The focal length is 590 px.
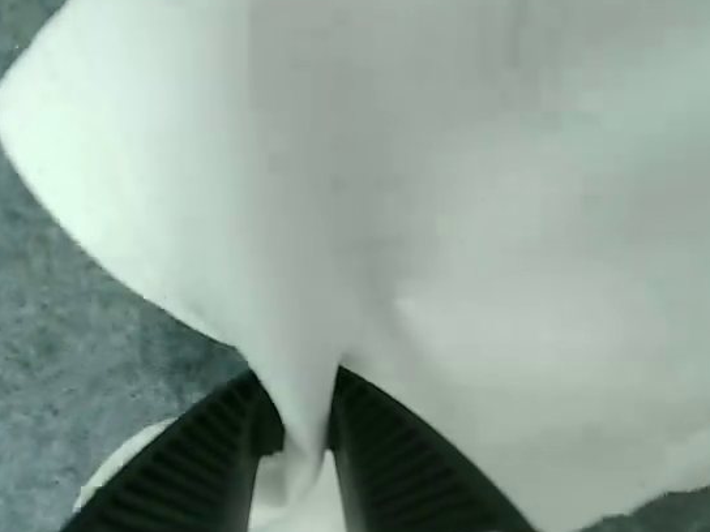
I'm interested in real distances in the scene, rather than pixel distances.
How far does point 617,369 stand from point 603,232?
0.038 m

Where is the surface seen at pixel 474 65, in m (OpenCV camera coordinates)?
(0.024, -0.040, 0.121)

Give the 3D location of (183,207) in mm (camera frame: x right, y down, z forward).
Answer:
(-38, -13, 128)

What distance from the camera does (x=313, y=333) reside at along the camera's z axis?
0.139 meters

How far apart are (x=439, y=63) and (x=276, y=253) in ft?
0.174

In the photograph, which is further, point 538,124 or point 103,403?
point 103,403

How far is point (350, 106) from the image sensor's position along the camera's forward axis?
0.401ft

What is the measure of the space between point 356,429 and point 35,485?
11.0 cm

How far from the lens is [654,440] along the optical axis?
0.530ft

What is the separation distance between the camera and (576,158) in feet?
0.430

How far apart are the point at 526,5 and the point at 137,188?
8.7 centimetres

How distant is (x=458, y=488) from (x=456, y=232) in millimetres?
62

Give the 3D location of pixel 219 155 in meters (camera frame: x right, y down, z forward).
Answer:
(-0.028, -0.023, 0.123)

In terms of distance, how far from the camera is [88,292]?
0.446 feet

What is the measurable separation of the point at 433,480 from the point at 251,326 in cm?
6.1

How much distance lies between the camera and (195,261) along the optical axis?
13.3 centimetres

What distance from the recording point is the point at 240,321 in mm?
137

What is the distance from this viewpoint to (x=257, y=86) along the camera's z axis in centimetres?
11.8

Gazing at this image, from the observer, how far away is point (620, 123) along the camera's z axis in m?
0.129

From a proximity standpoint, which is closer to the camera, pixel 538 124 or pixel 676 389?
pixel 538 124

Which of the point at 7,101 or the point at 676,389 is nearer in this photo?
the point at 7,101
